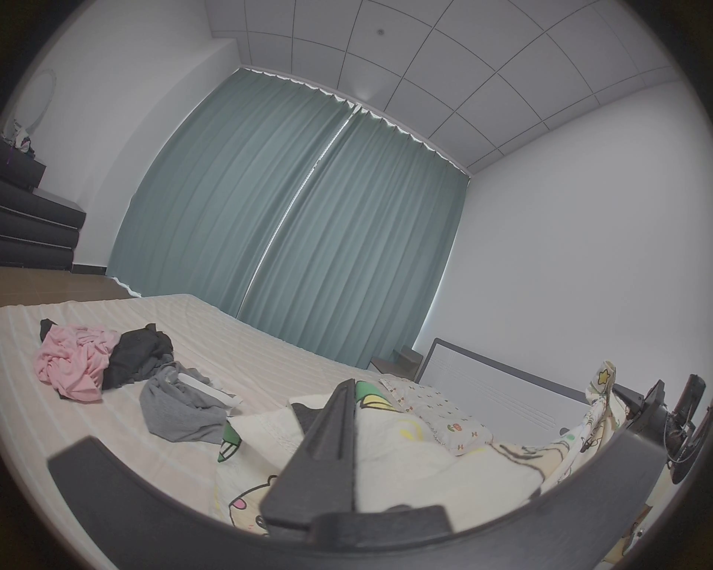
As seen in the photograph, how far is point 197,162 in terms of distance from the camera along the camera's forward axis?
132.7 centimetres

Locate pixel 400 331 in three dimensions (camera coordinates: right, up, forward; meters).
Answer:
(0.448, -0.460, 1.827)

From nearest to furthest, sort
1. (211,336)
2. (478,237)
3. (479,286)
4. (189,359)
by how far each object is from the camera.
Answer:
(189,359) → (211,336) → (479,286) → (478,237)

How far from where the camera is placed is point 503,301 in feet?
3.603

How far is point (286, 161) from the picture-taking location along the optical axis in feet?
5.026

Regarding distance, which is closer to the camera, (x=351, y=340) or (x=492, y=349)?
(x=492, y=349)

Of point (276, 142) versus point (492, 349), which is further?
point (276, 142)

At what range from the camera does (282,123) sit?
4.939ft

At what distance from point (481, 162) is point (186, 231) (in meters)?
3.171

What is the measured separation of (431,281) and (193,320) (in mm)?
1980

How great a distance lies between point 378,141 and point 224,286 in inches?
82.19

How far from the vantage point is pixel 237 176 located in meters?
1.429

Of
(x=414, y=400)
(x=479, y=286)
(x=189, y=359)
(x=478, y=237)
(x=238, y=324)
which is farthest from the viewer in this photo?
(x=478, y=237)

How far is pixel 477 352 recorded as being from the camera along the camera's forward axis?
3.706ft

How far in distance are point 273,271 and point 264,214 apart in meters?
0.504

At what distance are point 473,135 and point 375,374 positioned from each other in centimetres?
252.5

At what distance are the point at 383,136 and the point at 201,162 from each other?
1.904 m

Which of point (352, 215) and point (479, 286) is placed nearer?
point (479, 286)

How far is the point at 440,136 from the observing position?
1.721 metres

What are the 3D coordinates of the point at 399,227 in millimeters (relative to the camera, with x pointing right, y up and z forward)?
(433, 559, 1801)

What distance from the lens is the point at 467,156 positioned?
1798mm

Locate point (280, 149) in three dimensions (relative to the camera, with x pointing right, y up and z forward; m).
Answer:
(-0.699, 1.285, 1.514)

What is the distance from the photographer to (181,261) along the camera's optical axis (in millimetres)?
1324
